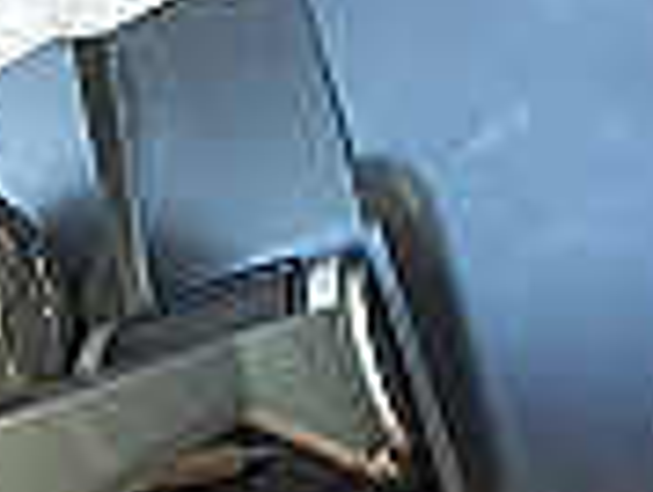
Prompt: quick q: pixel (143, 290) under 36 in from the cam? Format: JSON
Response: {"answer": true}

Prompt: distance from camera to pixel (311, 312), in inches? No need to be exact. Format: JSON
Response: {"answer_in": 12}

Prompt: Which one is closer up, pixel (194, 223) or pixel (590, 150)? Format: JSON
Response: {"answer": "pixel (590, 150)"}

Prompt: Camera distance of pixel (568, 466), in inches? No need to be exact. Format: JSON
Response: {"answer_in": 14}

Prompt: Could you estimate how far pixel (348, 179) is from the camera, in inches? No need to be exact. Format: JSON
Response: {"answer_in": 18}

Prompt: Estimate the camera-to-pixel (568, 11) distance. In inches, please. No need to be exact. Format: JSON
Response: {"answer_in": 16}

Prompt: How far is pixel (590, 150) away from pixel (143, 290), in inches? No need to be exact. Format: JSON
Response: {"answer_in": 12}

